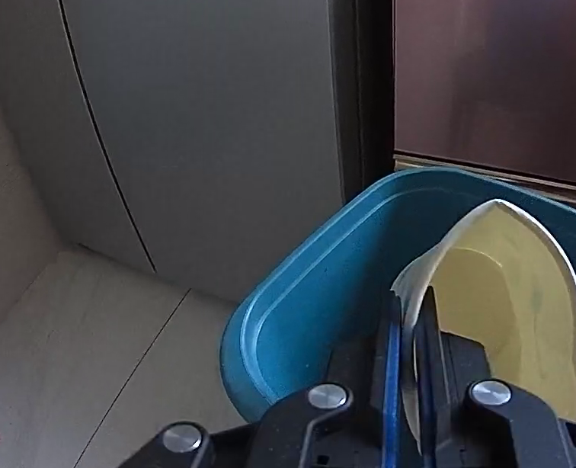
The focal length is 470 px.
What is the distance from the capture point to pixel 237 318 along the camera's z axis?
0.769 ft

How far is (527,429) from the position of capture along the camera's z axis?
2.60 inches

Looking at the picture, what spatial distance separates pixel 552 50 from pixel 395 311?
54.2 centimetres

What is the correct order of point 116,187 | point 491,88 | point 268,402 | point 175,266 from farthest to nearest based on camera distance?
point 175,266
point 116,187
point 491,88
point 268,402

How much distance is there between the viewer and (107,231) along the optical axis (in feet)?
3.786

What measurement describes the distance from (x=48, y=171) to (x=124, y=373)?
0.538m

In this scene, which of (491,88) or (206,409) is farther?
(206,409)

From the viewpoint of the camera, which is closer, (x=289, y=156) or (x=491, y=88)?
(x=491, y=88)

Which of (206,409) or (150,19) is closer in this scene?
(150,19)

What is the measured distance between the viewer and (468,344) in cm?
9.4

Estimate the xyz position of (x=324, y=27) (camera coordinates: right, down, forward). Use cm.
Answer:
(3.7, -24.6, 52.6)

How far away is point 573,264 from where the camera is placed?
0.250m

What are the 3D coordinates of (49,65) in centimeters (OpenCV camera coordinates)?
(-51.0, -31.7, 83.3)

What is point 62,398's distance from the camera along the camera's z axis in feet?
3.224

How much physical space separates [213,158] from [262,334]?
1.856 ft

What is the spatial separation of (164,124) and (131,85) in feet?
0.297

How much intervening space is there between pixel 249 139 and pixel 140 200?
37.7 centimetres

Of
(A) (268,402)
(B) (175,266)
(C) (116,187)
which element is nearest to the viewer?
(A) (268,402)

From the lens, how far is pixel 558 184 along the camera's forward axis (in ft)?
2.010

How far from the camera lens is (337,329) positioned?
0.314 m

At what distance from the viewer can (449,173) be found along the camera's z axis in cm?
28.9

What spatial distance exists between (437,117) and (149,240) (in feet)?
2.359

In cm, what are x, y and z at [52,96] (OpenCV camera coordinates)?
(-52.1, -27.0, 89.2)
